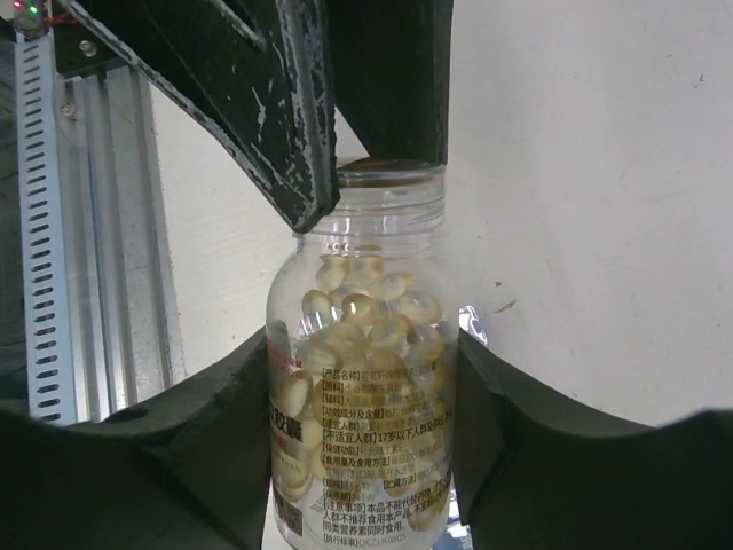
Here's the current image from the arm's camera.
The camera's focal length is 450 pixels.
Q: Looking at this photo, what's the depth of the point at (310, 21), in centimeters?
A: 7.7 cm
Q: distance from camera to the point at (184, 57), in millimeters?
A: 94 mm
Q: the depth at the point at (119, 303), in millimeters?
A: 343 mm
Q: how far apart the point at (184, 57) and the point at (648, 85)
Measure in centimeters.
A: 34.4 cm
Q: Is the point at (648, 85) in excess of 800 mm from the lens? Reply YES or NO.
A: NO
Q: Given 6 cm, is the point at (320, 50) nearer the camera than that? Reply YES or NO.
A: NO
